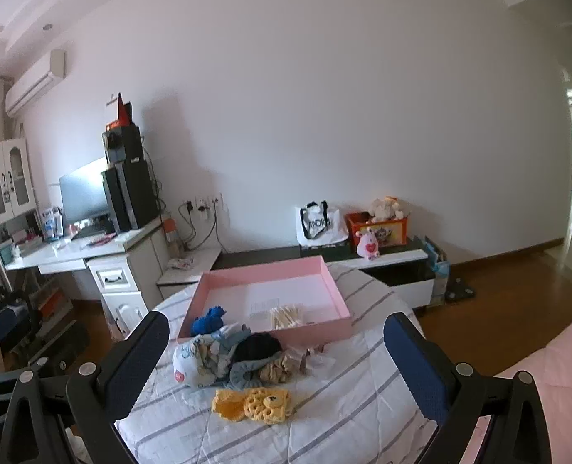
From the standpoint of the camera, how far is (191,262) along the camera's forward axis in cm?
144.3

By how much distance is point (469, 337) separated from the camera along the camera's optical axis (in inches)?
42.96

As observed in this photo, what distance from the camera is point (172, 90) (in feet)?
4.275

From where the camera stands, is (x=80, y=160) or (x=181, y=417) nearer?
(x=181, y=417)

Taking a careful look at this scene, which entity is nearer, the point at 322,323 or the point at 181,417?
the point at 181,417

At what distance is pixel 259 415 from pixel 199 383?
0.096 metres

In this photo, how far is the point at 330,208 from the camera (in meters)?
1.458

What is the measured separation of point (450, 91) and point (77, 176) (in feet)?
8.553

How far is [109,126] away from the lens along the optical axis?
1.126 meters

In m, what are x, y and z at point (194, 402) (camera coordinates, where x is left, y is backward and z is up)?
(0.129, -0.289, -0.242)

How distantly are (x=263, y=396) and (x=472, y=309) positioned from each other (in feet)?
5.352

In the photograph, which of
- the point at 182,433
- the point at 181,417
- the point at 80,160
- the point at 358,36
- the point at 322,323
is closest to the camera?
the point at 182,433

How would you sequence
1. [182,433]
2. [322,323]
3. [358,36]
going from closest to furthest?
1. [182,433]
2. [322,323]
3. [358,36]

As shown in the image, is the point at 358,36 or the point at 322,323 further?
the point at 358,36

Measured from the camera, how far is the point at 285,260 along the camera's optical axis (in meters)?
1.438

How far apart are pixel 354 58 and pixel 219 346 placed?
1610 mm

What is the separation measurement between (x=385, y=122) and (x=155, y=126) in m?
1.418

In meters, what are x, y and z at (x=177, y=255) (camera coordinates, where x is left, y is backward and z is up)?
(0.681, -1.514, -0.145)

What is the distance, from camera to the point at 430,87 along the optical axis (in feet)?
4.216

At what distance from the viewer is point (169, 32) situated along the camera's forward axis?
1.166 metres

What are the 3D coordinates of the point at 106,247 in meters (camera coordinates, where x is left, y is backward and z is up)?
(0.897, -1.059, -0.072)

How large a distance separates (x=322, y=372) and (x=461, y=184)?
5.707ft

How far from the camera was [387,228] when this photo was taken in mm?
1363
